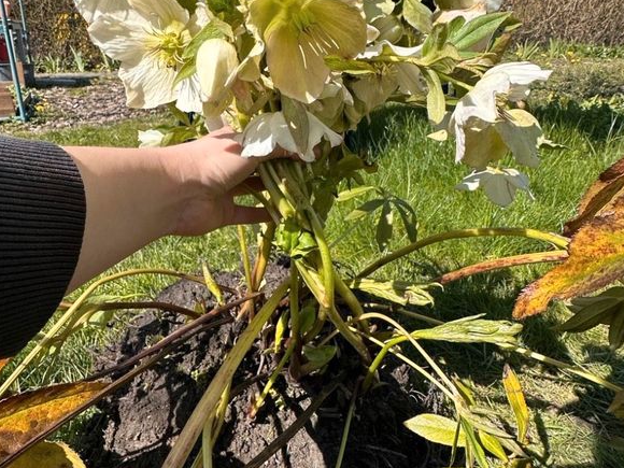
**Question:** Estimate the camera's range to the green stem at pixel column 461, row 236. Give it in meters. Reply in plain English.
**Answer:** The green stem at pixel column 461, row 236 is at a depth of 0.566 meters.

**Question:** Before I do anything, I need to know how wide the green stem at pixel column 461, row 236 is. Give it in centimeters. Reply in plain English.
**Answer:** The true width of the green stem at pixel column 461, row 236 is 0.7 centimeters.

